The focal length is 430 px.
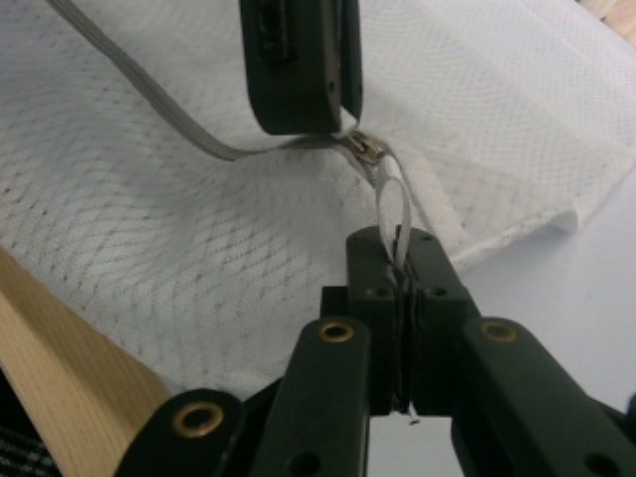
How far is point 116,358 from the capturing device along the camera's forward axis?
0.15 meters

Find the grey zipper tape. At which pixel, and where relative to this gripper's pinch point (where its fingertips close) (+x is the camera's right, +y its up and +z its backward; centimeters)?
[148,98], offset (-9.3, 7.0, -8.9)

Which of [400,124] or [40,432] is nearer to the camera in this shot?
[40,432]

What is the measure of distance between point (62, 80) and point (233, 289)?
5.12 inches

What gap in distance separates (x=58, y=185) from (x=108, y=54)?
0.250 feet

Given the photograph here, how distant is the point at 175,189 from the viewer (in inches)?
7.08

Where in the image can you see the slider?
[370, 150]

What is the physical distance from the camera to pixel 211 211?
0.17m

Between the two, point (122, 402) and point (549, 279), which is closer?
point (122, 402)

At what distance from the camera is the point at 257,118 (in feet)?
0.38

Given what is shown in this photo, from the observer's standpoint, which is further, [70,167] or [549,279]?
[549,279]

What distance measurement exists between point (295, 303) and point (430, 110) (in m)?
0.16

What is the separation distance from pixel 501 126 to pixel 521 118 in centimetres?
2.2

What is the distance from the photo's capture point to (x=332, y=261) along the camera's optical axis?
144mm

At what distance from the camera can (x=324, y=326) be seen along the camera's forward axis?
2.84 inches

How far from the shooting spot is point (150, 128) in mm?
193

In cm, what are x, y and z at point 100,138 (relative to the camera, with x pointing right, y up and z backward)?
(-8.9, 4.1, -18.4)

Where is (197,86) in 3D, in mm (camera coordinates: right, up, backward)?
(-56, 72, -207)

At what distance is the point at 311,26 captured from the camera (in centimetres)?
10.3
